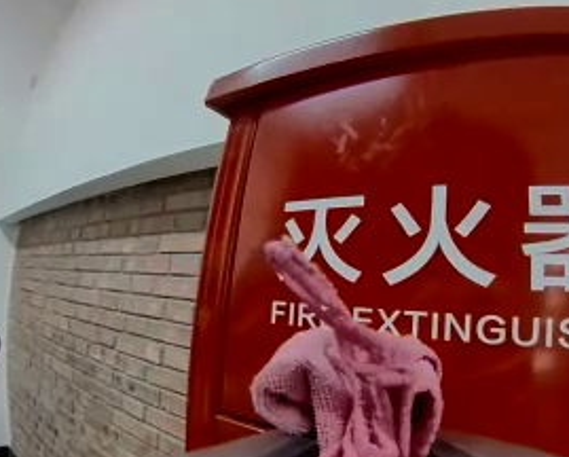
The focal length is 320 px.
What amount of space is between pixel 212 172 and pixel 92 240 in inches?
25.07

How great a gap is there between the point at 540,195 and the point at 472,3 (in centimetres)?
56.7

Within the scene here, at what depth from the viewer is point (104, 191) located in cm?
105.8

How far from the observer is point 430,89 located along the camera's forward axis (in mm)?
142

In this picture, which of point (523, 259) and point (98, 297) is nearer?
point (523, 259)

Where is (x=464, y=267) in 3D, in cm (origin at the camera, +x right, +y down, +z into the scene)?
(7.1, 1.5, 11.2)

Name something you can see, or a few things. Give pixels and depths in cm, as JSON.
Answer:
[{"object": "pink cloth", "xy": [350, 443], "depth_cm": 7.2}]

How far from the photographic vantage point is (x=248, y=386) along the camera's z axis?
0.16 m

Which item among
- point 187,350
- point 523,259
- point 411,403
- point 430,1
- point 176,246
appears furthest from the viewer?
point 176,246

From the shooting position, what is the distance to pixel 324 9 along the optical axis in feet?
2.01

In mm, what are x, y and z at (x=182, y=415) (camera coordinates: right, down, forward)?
(-273, 452, 733)

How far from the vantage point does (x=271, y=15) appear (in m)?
0.69

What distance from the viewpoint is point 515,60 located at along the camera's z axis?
0.12 meters

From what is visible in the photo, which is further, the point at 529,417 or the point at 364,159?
the point at 364,159

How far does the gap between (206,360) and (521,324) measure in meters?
0.17

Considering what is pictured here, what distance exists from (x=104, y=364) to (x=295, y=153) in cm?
109.7

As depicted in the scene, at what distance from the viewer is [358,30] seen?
552mm

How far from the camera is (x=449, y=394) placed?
0.10 metres
